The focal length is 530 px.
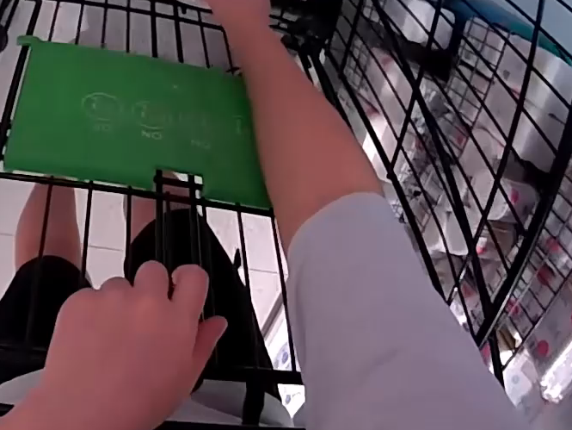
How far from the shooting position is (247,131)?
44.6cm

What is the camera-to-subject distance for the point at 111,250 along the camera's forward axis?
26.53 inches

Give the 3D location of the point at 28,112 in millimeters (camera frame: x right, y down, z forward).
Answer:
(-189, -82, 361)

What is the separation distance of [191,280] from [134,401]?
0.258 feet

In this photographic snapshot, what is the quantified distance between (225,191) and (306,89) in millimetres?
102

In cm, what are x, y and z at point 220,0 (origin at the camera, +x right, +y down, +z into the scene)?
(-5.0, -20.7, 48.6)

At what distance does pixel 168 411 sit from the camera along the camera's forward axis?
10.15 inches

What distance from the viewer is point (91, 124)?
375 millimetres

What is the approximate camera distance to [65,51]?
16.62 inches

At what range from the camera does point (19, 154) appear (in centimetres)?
33.9

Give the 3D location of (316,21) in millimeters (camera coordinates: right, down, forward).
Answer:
(54, -250, 669)

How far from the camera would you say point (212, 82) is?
473 mm

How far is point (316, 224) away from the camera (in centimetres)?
31.9

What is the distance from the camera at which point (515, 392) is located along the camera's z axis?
566 millimetres
